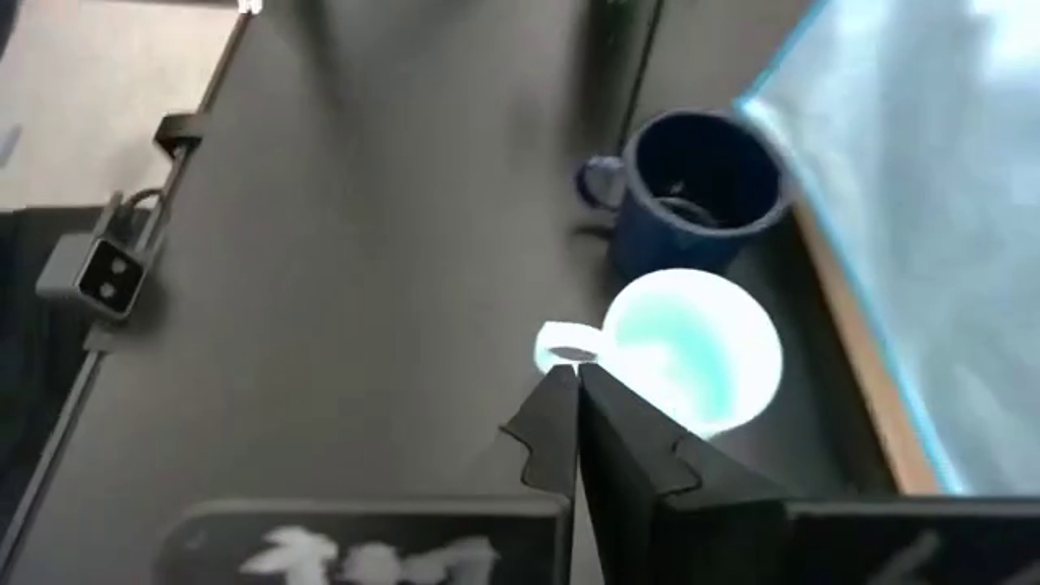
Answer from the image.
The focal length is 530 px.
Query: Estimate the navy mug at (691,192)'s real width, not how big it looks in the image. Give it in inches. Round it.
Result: Roughly 5in.
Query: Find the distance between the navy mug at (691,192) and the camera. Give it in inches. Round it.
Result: Roughly 15in.
